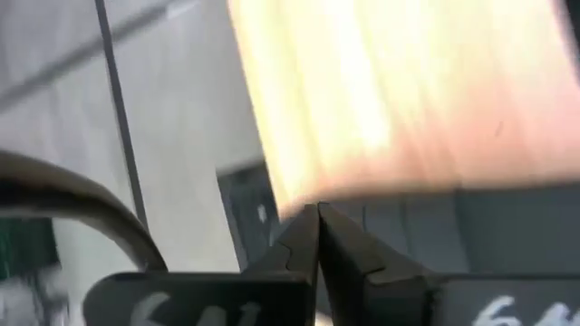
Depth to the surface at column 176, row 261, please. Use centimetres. It's roughly 164.4 cm from the lens.
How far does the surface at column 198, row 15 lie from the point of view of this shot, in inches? 58.8 in or so.
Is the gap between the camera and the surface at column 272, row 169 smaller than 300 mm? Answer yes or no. yes
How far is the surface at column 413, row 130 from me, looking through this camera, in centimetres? Its depth is about 18.5 cm.
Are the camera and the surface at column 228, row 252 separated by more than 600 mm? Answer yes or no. yes
